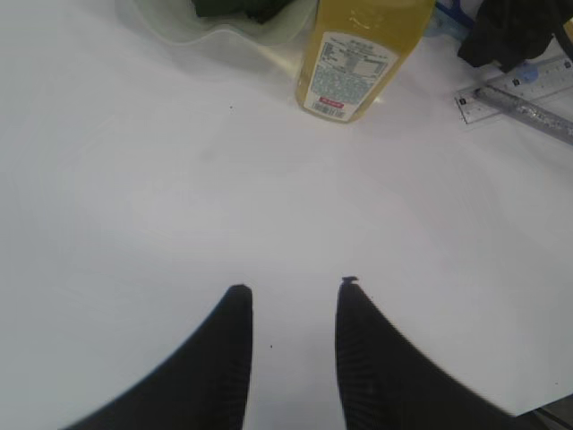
Estimate the camera's range to the ruler. Answer in centimeters. Reply in plain English.
=> The depth is 37.7 centimetres.
What is the projected distance from the fingertips to the bottle along the approach direction? Answer in centimeters. Reply in plain English.
=> Something like 14.6 centimetres.
gripper axis vs the bottle: inside 4.1 centimetres?
=> no
Left or right: which way must the jaws travel to line up with the ruler? Reply in plain English.
=> Right!
Operator here: in the gripper camera, should I jog up or down to aim at the ruler? Reply in plain English.
=> That's a move up.
